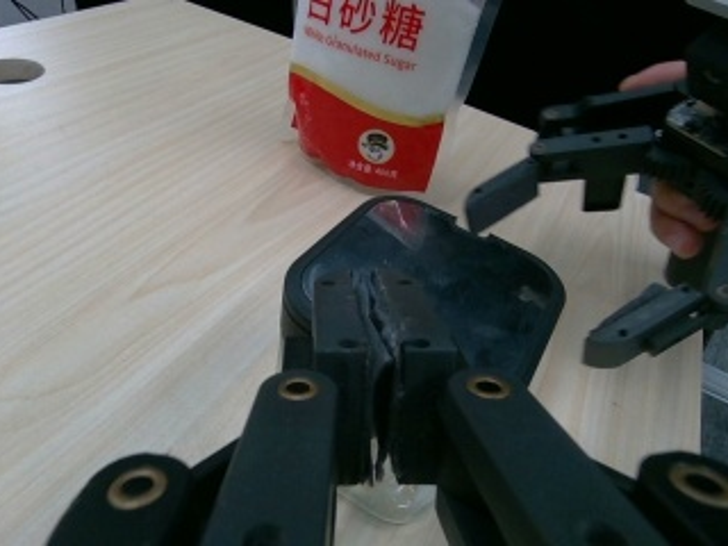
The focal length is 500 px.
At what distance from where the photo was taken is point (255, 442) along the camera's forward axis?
6.0 cm

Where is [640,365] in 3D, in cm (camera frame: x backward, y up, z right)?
(-27.3, -4.9, 14.5)

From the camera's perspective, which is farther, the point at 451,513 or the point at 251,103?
the point at 251,103

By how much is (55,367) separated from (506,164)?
0.345 m

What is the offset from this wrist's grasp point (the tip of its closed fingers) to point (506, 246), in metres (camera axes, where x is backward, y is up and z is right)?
(-0.064, 0.017, 0.049)

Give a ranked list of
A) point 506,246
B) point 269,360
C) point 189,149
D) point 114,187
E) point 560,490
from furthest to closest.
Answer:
point 189,149
point 114,187
point 269,360
point 506,246
point 560,490

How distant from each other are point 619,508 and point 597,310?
26.8 centimetres

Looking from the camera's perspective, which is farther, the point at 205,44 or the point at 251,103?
the point at 205,44

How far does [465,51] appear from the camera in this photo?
271 millimetres

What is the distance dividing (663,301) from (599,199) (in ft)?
0.276

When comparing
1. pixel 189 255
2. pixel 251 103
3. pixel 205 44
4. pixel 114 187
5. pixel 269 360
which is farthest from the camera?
pixel 205 44

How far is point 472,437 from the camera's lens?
6.4cm

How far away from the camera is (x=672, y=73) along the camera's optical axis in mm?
232

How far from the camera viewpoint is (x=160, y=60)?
43.4 centimetres

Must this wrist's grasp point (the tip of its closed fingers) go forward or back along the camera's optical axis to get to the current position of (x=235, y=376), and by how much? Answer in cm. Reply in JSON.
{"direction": "forward", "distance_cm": 10.2}

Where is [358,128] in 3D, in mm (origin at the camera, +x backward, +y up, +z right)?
(-308, 90, -4)

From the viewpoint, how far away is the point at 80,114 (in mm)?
345

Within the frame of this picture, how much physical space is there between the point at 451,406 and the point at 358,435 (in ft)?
0.056

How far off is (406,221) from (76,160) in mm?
244

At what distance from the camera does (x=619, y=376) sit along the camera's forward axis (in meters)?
0.264

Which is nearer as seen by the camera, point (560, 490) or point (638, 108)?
point (560, 490)

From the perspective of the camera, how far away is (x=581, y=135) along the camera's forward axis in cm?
23.4

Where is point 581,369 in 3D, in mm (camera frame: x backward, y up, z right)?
(-262, -50, 110)

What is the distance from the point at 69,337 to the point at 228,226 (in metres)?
0.109

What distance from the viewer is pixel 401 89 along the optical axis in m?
0.286

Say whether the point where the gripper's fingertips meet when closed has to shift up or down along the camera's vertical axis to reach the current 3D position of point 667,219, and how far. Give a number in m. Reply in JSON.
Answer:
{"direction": "up", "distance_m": 0.033}

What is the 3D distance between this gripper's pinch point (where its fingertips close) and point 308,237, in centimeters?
18.6
